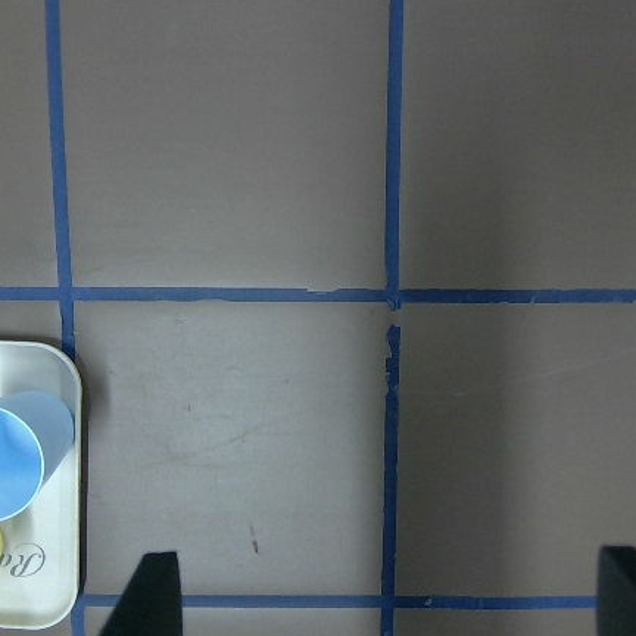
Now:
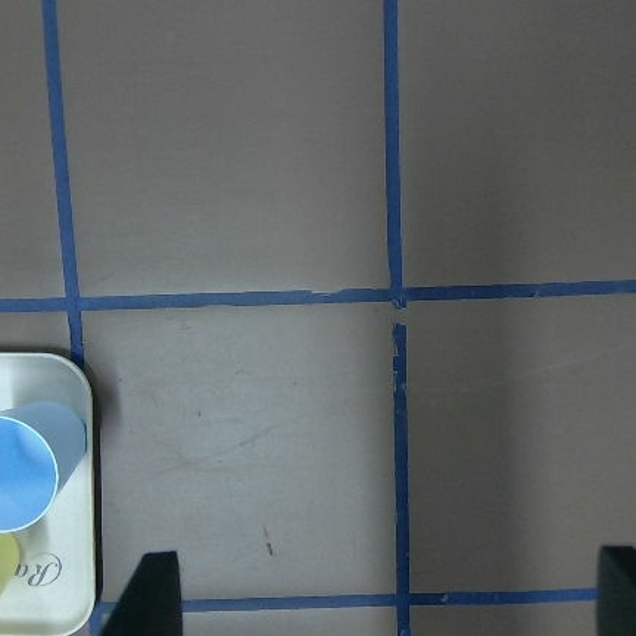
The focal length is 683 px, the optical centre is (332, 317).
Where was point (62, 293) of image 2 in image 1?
[55, 283]
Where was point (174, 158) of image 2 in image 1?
[172, 150]
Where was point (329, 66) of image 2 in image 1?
[332, 64]
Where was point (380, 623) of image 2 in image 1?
[364, 625]
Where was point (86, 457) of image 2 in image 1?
[73, 448]
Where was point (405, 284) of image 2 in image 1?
[401, 286]
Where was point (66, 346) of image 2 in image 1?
[58, 336]
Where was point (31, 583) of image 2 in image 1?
[14, 573]
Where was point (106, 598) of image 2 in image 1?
[90, 590]
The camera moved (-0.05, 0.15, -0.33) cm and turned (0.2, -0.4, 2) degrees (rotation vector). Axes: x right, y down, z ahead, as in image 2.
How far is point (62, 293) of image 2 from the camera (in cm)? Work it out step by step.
Same point in image 1: (55, 283)
Lens distortion: small
Corrected for the turn = (55, 283) rotated by (-0.2, 0.4, -2) degrees = (60, 295)
Shift in x = 60 − 62 = -2 px, too small to triangulate
Depth by eye ≈ 50.1 cm
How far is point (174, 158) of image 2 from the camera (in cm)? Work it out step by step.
Same point in image 1: (172, 150)
Lens distortion: small
Corrected for the turn = (172, 150) rotated by (-0.2, 0.4, -2) degrees = (171, 158)
Shift in x = 171 − 174 = -3 px, too small to triangulate
Depth by eye ≈ 48.9 cm
